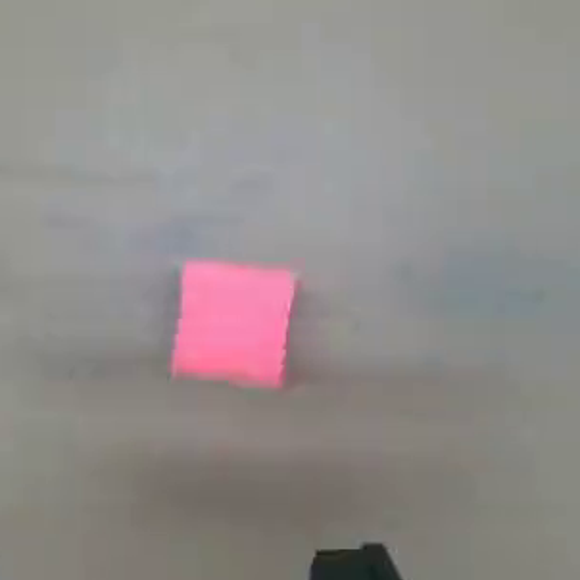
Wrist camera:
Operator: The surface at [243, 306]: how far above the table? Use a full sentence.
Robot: The surface at [243, 306] is 3.9 inches above the table.
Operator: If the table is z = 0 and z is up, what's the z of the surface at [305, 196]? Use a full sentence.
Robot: The surface at [305, 196] is 0.0 inches above the table.
